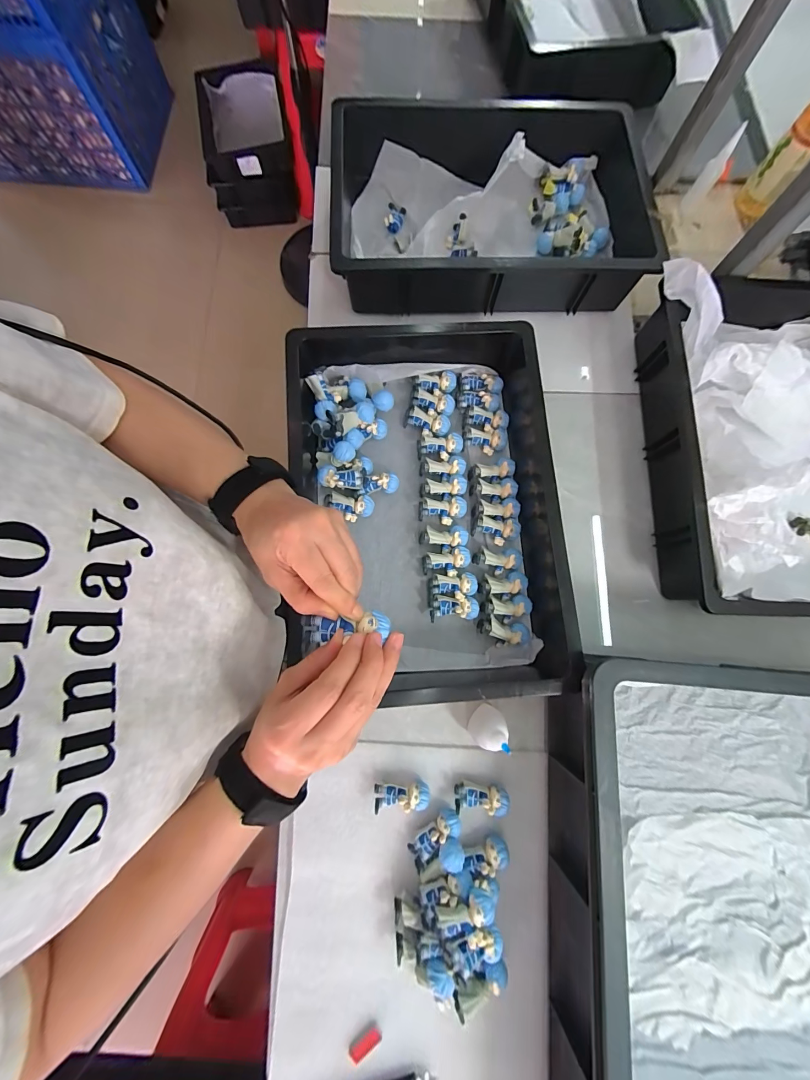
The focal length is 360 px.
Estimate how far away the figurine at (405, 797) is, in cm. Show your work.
Edges: (374, 799), (430, 795)
Physical span ≈ 6.5 cm
Span in pixels = √((430 − 374)² + (799 − 795)²) = 56 px
Distance from the camera = focal length × physical span ÷ span in pixels = 360 × 6.5 ÷ 56 = 41.8 cm
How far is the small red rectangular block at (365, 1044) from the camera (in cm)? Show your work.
Edges: (379, 1028), (350, 1058)
Physical span ≈ 4.5 cm
Span in pixels = √((379 − 350)² + (1058 − 1028)²) = 42 px
Distance from the camera = focal length × physical span ÷ span in pixels = 360 × 4.5 ÷ 42 = 38.6 cm
